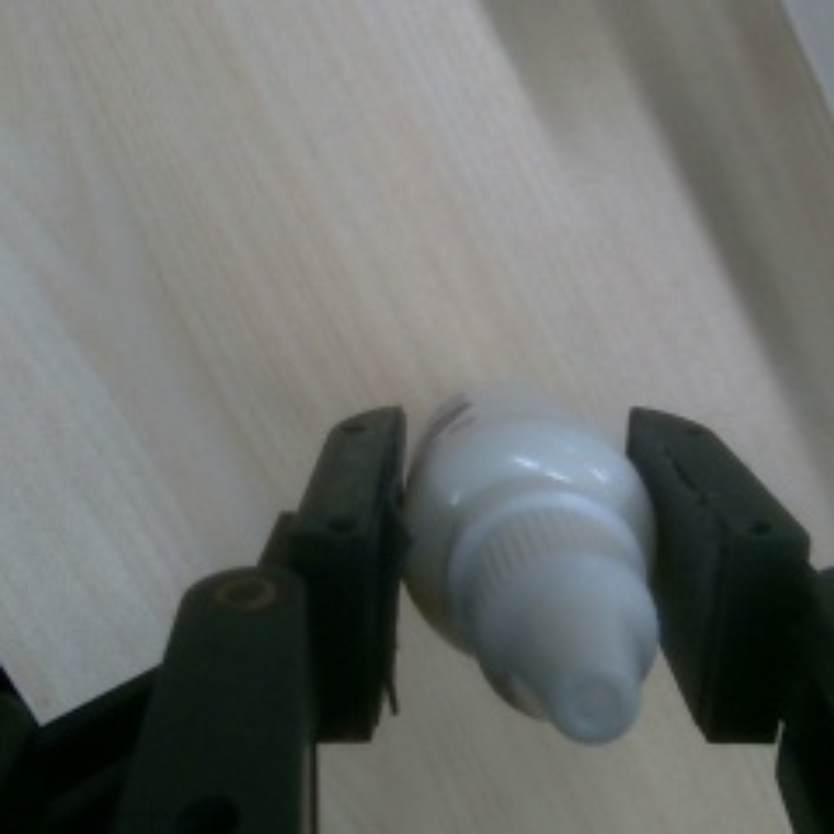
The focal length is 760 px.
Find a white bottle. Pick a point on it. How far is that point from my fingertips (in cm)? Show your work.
Where the fingertips would meet: at (503, 460), depth ≈ 11.2 cm
White bottle: at (529, 512), depth ≈ 7.9 cm
Ahead = object depth - fingertip depth = 7.9 - 11.2 = -3.3 cm
Right of the fingertips ≈ 0.0 cm
Down from the fingertips ≈ 0.3 cm
Distance = sqrt(ahead^2 + right^2 + down^2) = sqrt((-3.3)^2 + 0.0^2 + 0.3^2) = 3.3 cm
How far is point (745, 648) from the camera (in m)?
0.074
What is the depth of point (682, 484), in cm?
8.4
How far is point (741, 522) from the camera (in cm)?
7.5
